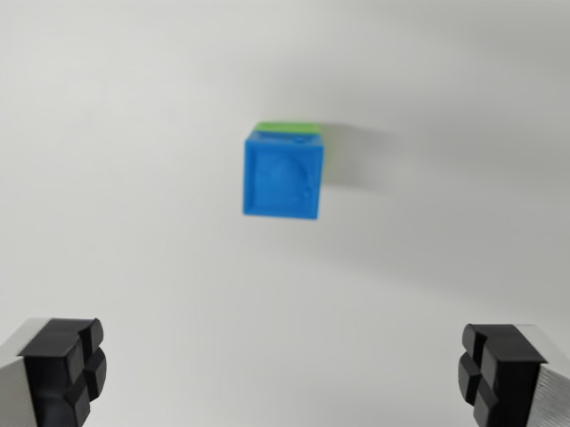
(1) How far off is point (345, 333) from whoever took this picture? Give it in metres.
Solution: 0.462 m
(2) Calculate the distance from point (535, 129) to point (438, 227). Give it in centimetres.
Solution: 12.0 cm
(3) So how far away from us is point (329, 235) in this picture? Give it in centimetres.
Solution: 43.2 cm
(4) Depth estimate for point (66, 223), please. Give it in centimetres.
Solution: 43.1 cm
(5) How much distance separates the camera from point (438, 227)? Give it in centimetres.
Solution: 42.9 cm
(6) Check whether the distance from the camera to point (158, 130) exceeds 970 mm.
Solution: Nope
